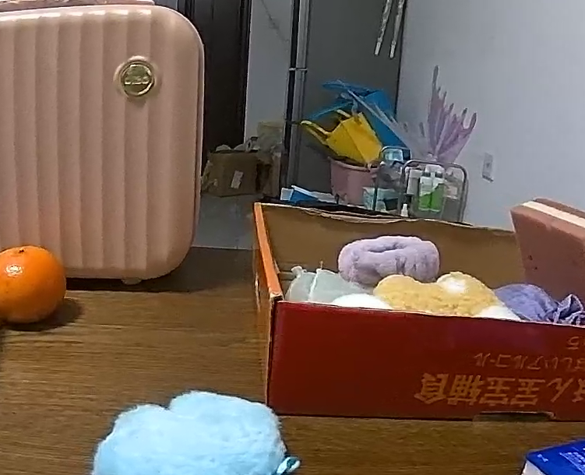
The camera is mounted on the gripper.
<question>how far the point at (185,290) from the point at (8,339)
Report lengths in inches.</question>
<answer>6.3 in</answer>
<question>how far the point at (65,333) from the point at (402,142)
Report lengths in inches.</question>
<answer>86.3 in</answer>
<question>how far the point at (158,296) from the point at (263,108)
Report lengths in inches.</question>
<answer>173.9 in</answer>
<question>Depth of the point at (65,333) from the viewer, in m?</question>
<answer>0.391 m</answer>
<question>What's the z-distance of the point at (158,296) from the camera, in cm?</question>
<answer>47.1 cm</answer>
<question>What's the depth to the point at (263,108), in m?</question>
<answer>4.743 m</answer>
